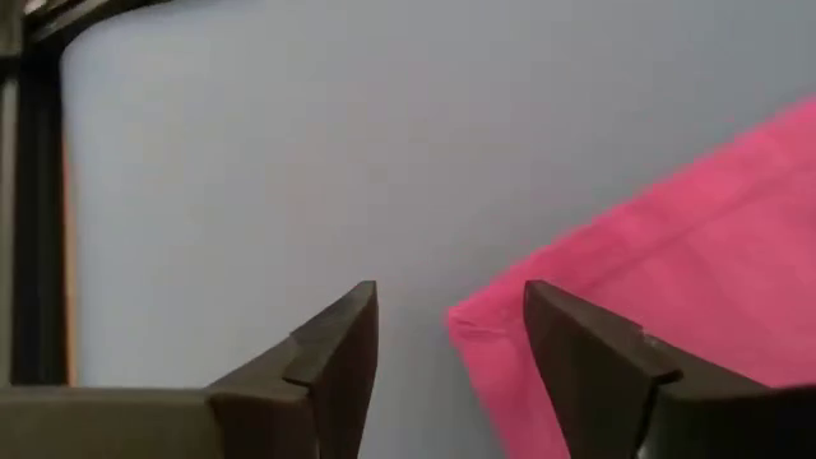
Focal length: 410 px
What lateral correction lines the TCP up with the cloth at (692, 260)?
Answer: 6.2cm to the right
